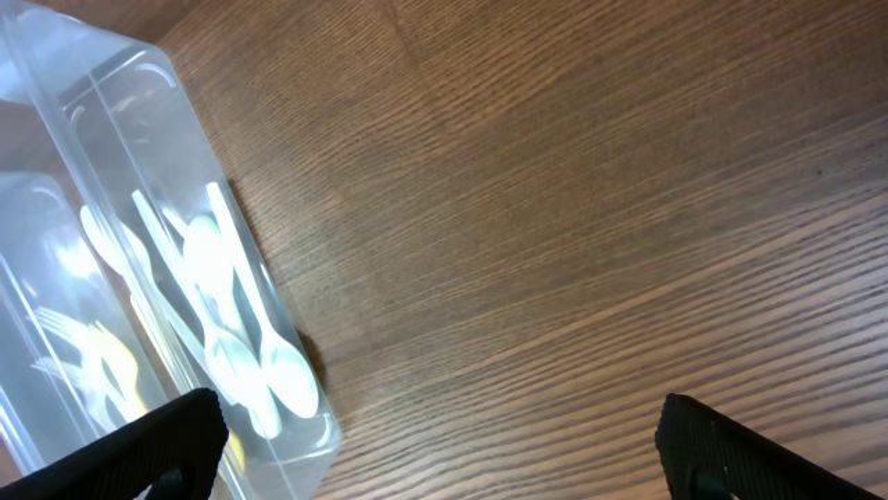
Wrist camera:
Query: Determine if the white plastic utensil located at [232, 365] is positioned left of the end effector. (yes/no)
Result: Yes
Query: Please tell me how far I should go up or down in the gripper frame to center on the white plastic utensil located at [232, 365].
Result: 13.5 cm down
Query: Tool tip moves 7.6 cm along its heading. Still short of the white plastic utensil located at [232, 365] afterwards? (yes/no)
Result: Yes
